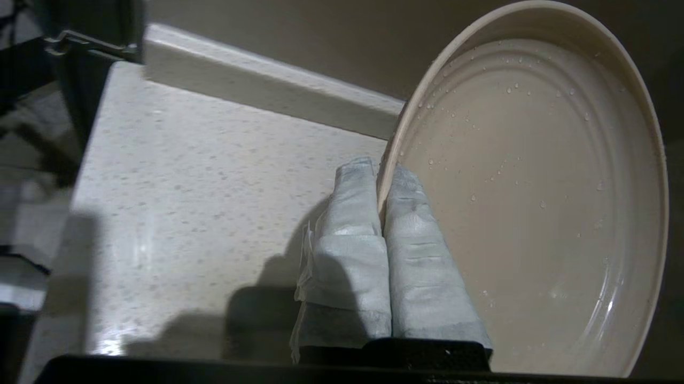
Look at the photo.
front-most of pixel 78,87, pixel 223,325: pixel 223,325
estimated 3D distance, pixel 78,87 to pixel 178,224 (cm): 22.4
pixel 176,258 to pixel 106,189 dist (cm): 6.7
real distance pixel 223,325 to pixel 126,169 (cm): 12.7
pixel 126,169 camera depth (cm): 24.0
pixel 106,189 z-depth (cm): 22.9
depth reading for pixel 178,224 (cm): 24.1
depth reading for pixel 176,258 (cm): 23.1
